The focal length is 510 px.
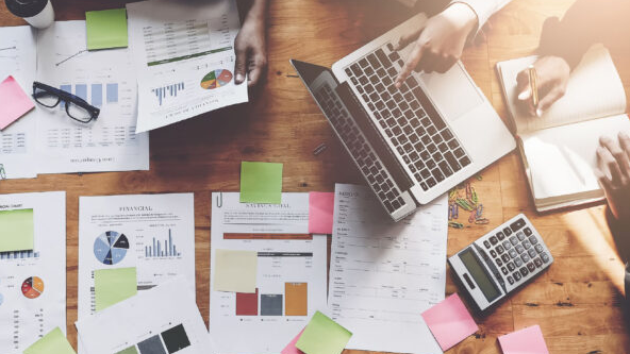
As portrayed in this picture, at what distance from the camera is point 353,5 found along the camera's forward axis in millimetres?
1241

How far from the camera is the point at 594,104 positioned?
4.06 ft

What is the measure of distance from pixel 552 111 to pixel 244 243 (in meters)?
0.77

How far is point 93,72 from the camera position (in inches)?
46.1

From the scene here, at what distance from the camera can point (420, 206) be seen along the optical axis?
1.19m

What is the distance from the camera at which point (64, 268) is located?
3.67 ft

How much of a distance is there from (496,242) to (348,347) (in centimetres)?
41

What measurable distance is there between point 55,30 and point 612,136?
1311 millimetres

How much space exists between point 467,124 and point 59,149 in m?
0.93

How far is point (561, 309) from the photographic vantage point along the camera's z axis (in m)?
1.21

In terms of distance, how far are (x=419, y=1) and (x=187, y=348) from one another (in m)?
0.96

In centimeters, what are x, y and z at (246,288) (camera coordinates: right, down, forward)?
(-16, 25, 115)

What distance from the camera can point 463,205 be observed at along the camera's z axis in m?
1.21

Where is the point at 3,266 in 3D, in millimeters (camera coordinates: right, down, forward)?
(-701, 201, 1108)

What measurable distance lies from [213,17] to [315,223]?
0.53 meters

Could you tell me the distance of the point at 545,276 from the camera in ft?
3.98

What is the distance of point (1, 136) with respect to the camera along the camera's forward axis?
1137 mm

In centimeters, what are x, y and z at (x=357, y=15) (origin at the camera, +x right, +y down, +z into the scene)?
(10, -38, 124)
